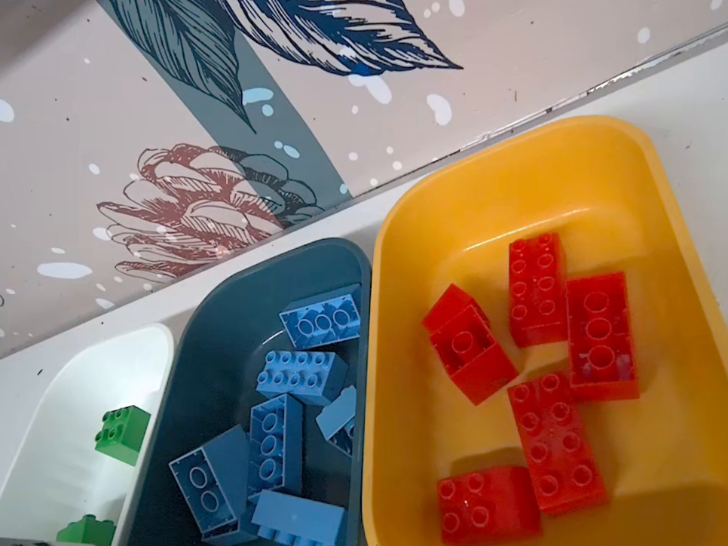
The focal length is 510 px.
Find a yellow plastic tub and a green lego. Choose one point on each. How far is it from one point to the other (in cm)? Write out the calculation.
Yellow plastic tub: pixel (576, 177), depth ≈ 31.8 cm
Green lego: pixel (123, 425), depth ≈ 40.5 cm
Offset in the image plane ≈ 36.7 cm
Depth offset = 40.5 − 31.8 = 8.7 cm
Total distance = √(offset in the image plane² + depth offset²) = √(36.7² + 8.7²) = 37.7 cm
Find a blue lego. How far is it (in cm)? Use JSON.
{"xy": [304, 522], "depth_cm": 28.8}
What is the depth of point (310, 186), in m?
0.51
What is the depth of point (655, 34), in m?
0.39
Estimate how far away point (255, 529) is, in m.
0.33
